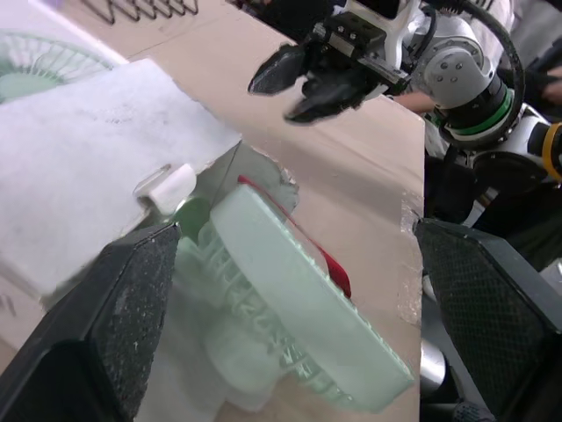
the fan at (x=299, y=299) z distance from camera = 0.123 m
the spot at pixel (x=172, y=49) vs the spot at pixel (x=13, y=246) nearer = the spot at pixel (x=13, y=246)
direct distance the spot at pixel (x=265, y=221)–the fan at (x=299, y=299) = 0.030 m
the spot at pixel (x=318, y=113) / the spot at pixel (x=172, y=49) distance = 0.334 m
